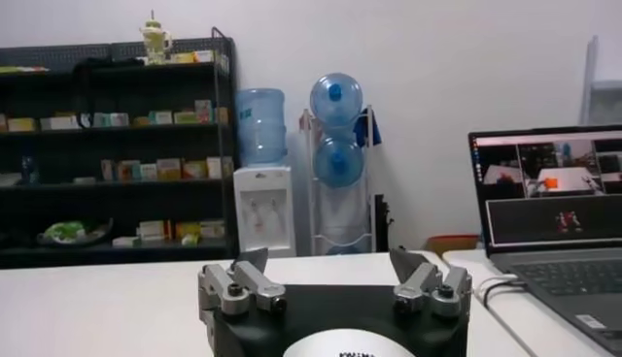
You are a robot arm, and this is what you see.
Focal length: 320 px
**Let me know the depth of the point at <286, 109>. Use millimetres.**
Close to 2007 mm.

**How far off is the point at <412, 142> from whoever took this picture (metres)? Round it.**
2.02 m, roughly.

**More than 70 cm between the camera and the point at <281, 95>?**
Yes

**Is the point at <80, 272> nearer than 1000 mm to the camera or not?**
Yes

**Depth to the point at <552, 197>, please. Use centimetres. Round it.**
I'd estimate 61 cm.

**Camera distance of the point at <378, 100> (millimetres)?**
It's about 1990 mm away.

